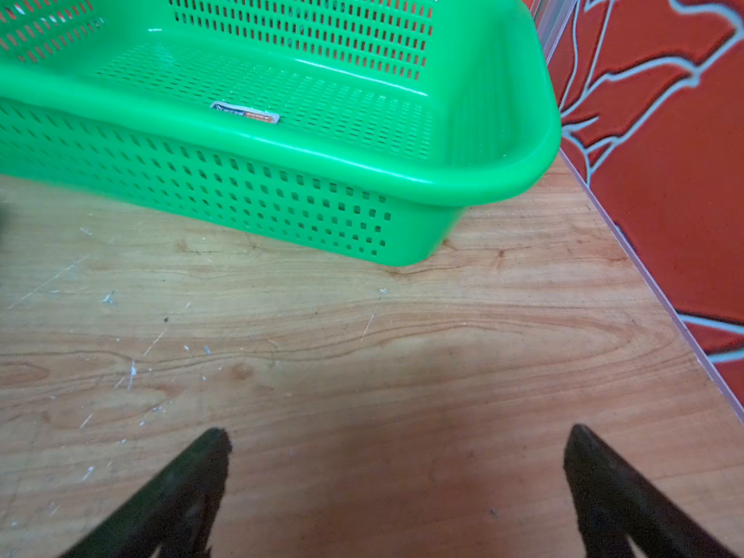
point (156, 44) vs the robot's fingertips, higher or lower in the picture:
higher
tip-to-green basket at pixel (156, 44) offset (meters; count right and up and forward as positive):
-0.230, 0.100, 0.309
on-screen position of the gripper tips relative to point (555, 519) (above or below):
above
